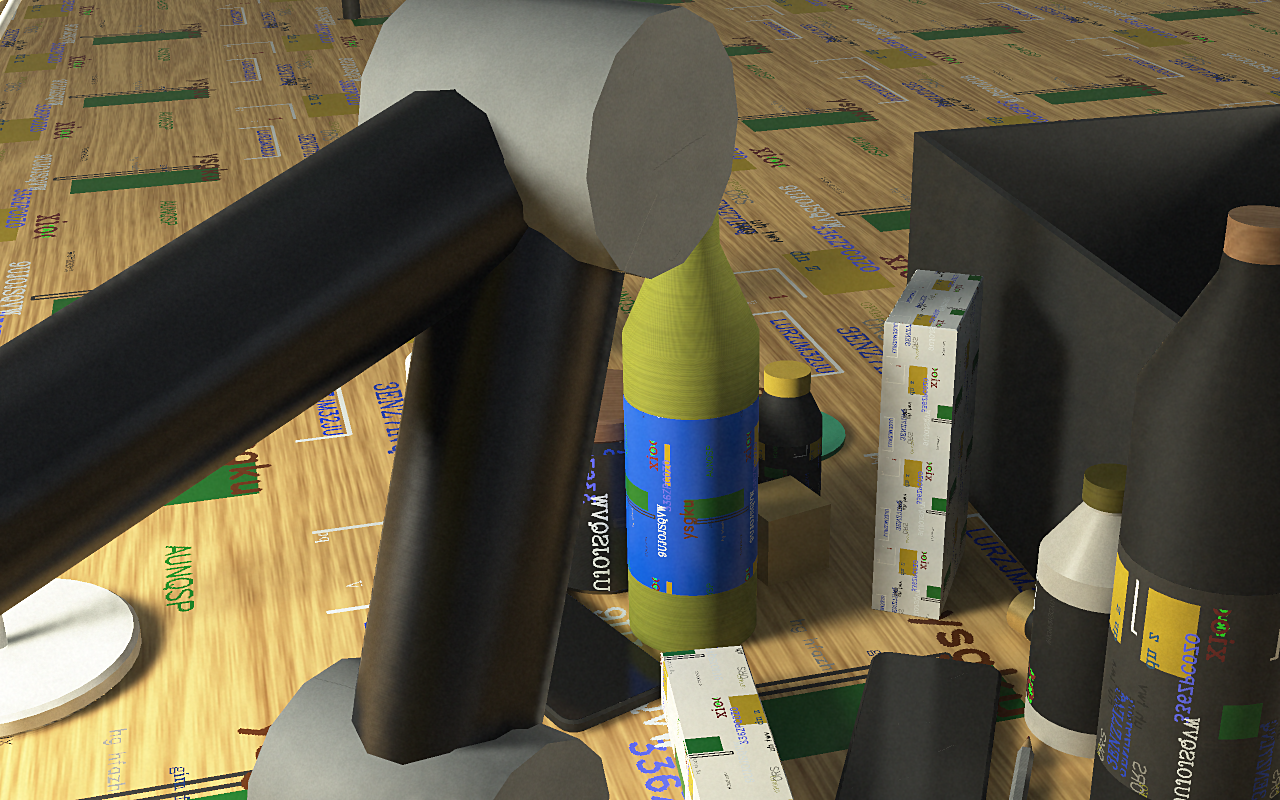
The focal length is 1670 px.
Of the spot at (83, 217) and the cube seen at (791, 531), the more remote from the camera is the spot at (83, 217).
Measured in 3D, the distance from the spot at (106, 52) to the cube seen at (791, 531) is 1778 mm.
The bottle seen at (692, 455) is at a depth of 912 mm.
The bottle seen at (692, 455) lies at a distance from the box seen at (925, 441) of about 139 mm.
Comparing the spot at (1021, 560) and the spot at (1129, 289), the more distant object is the spot at (1021, 560).
The box seen at (925, 441) appears at a camera distance of 951 mm.
The depth at the spot at (702, 0) is 2728 mm.
